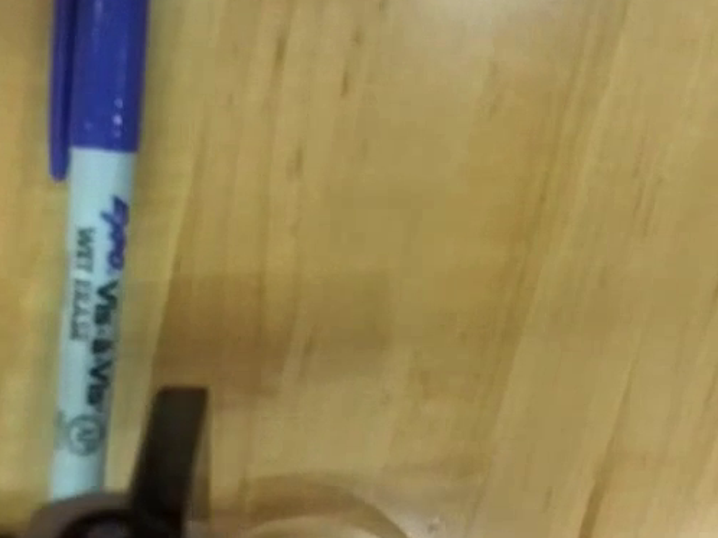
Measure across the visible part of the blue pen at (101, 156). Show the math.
Real size ≈ 1.4 cm
Endpoints: (50, 153), (134, 159)
Size in the image = √((134 - 50)² + (159 - 153)²) = 84 px
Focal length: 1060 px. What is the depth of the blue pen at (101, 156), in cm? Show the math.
Depth = focal length × real size / size in the image = 1060 × 1.4 / 84 = 17.7 cm
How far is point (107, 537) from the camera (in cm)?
11.2
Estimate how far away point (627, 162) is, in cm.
22.0
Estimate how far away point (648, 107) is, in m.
0.217
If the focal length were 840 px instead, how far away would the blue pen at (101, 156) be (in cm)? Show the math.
Depth = focal length × real size / size in the image = 840 × 1.4 / 84 = 14.0 cm
